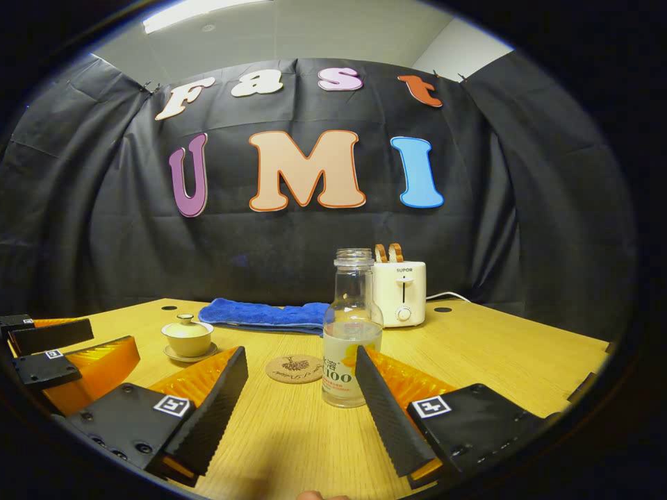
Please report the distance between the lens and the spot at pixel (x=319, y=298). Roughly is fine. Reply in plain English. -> I'd estimate 30 in.
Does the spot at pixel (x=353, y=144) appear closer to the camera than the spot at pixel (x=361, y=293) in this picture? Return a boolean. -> false
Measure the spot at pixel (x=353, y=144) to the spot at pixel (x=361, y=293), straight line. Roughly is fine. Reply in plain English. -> Roughly 28 in.
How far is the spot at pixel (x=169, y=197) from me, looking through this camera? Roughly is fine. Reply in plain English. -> About 28 in.
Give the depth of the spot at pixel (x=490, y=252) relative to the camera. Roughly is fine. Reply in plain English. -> Maybe 30 in.
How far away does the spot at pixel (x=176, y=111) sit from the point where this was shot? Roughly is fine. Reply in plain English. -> It's 26 in away.
